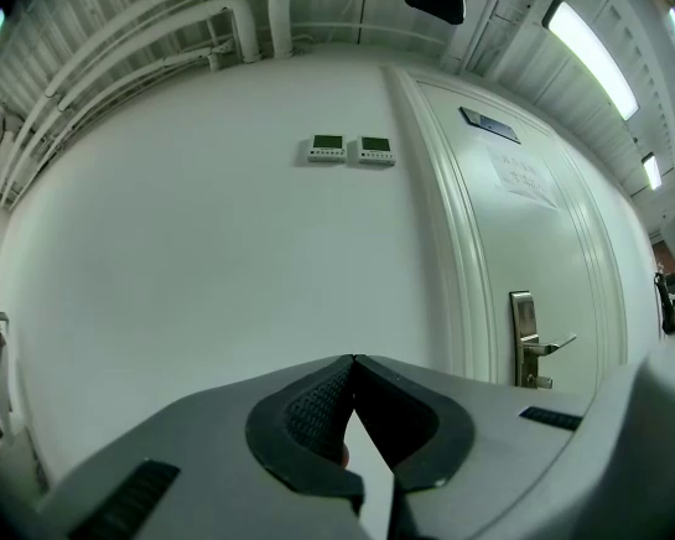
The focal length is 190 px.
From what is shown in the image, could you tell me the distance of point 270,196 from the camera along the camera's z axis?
0.357 meters

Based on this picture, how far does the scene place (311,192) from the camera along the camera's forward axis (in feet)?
1.184

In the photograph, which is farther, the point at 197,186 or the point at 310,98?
the point at 310,98

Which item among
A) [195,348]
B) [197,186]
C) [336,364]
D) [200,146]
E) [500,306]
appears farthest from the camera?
[200,146]

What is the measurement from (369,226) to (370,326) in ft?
0.600

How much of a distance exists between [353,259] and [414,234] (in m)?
0.132

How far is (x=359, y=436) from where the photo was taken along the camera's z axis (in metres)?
0.241

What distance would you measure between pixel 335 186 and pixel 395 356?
0.341m

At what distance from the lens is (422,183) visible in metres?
0.378

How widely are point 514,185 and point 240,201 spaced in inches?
30.05

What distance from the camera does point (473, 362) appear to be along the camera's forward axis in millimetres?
260

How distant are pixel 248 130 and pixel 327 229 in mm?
392

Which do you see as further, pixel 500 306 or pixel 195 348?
pixel 500 306

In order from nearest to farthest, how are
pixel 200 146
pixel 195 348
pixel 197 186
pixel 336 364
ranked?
pixel 336 364 → pixel 195 348 → pixel 197 186 → pixel 200 146

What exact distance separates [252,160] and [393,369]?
0.488m

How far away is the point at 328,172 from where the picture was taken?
1.235 feet

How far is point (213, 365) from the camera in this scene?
0.884 ft

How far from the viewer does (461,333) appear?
0.893 feet

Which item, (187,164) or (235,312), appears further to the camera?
(187,164)

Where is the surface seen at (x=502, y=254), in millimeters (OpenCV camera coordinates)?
(380, -35, 341)

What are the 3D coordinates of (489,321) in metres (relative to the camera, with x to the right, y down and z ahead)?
(0.300, 0.105, 0.298)

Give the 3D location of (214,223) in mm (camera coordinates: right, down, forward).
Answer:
(-249, -93, 339)

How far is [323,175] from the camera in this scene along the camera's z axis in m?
0.374
